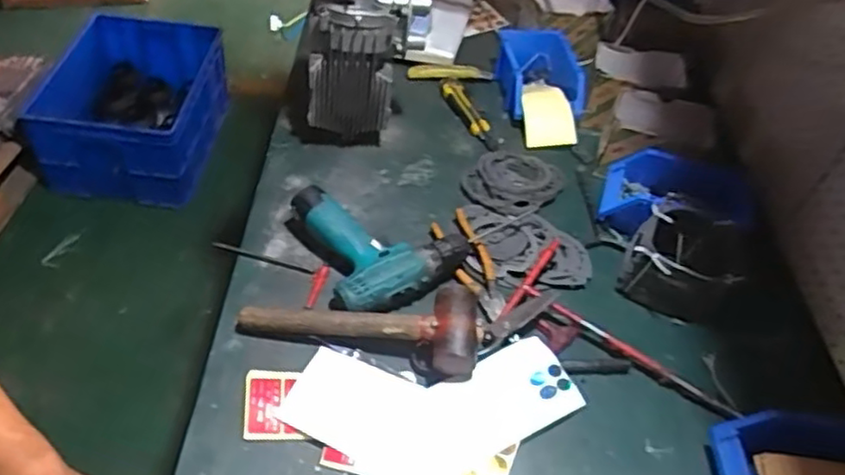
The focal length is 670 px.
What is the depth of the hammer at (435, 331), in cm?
78.5
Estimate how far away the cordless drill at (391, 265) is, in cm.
87.0
